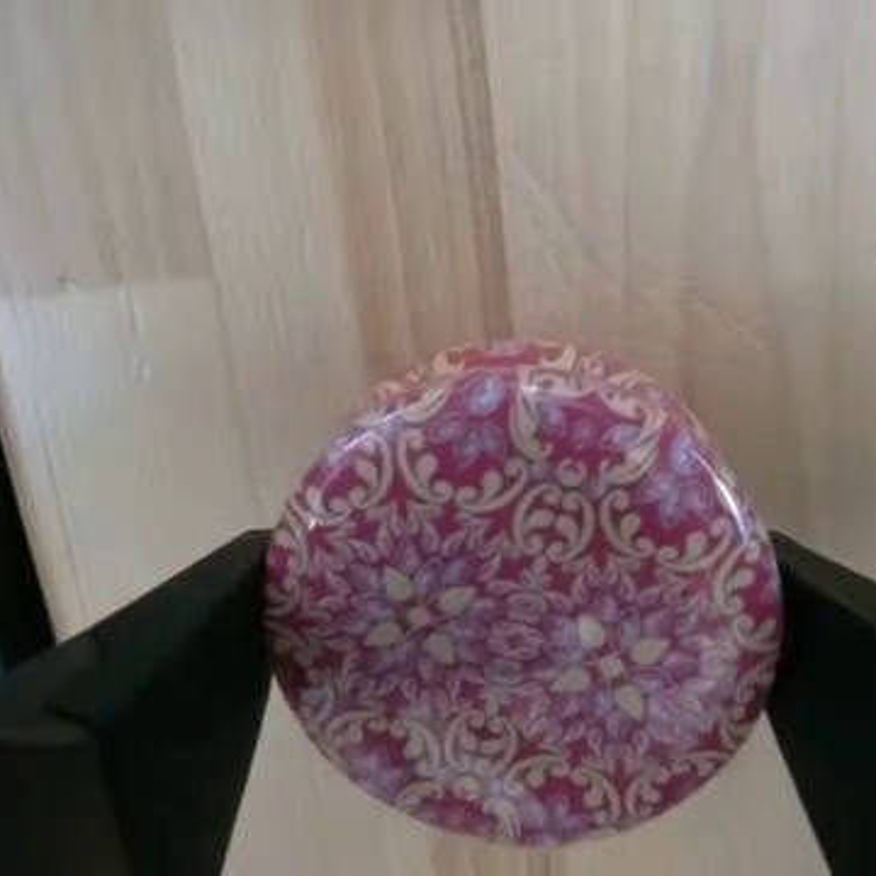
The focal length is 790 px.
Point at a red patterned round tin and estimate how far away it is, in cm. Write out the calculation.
Pixel: (524, 592)
Edges: (344, 438), (714, 772)
Size in pixels = √((714 − 344)² + (772 − 438)²) = 498 px
Real size ≈ 5.8 cm
Depth = focal length × real size / size in pixels = 790 × 5.8 / 498 = 9.2 cm
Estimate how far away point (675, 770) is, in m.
0.09
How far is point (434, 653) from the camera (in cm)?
9.1
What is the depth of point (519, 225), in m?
0.12
